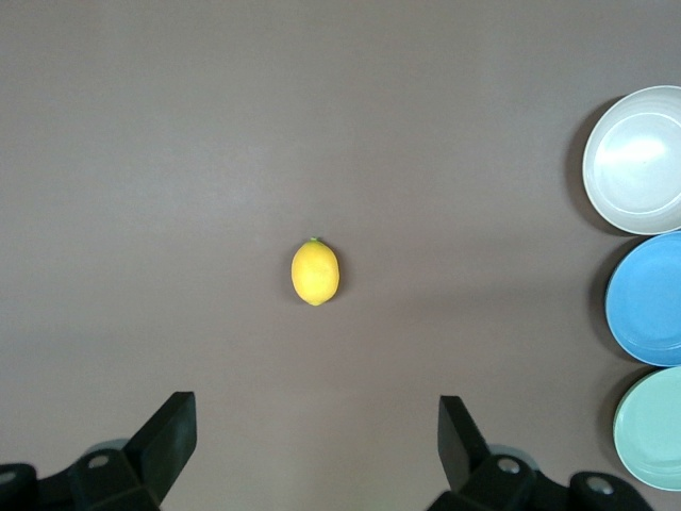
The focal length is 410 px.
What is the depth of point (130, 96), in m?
0.57
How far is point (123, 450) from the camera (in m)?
0.11
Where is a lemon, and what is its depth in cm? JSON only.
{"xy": [315, 276], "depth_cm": 54.9}
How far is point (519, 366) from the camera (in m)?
0.62
